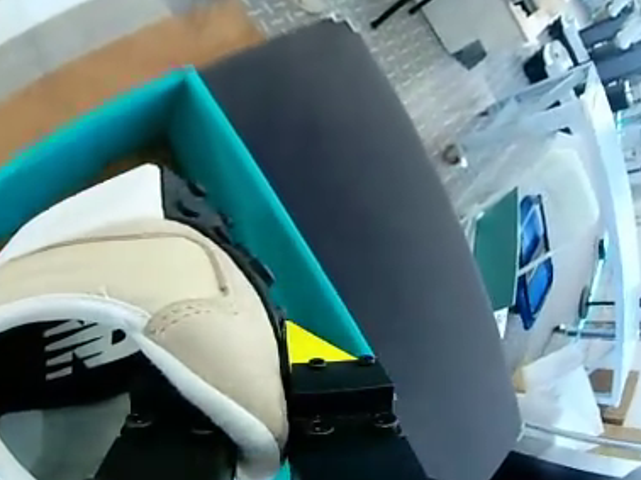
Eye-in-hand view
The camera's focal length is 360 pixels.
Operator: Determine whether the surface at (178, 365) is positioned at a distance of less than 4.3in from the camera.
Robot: yes
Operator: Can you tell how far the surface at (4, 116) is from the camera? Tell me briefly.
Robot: About 28.6in.
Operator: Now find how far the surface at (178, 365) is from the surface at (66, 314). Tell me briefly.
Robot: Best guess: 1.0in.
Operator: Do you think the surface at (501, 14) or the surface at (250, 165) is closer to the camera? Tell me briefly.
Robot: The surface at (250, 165) sits closer.
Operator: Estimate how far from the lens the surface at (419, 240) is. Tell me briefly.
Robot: Its depth is about 19.2in.
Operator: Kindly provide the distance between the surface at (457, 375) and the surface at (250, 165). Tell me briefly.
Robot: Around 19.8in, point to point.
